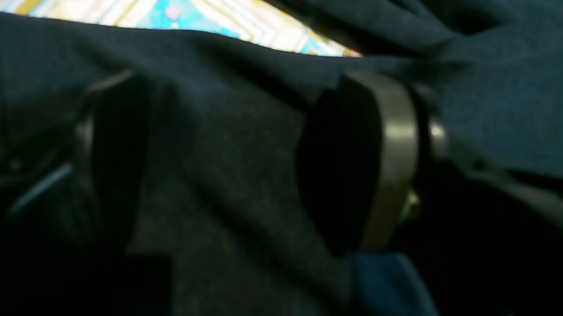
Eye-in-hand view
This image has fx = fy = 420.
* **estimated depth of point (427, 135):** 8.2 cm
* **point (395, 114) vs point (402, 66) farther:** point (402, 66)
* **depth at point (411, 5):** 13.4 cm
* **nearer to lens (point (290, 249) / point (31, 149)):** point (31, 149)
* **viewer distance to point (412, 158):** 8.2 cm
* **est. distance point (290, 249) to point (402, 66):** 6.7 cm
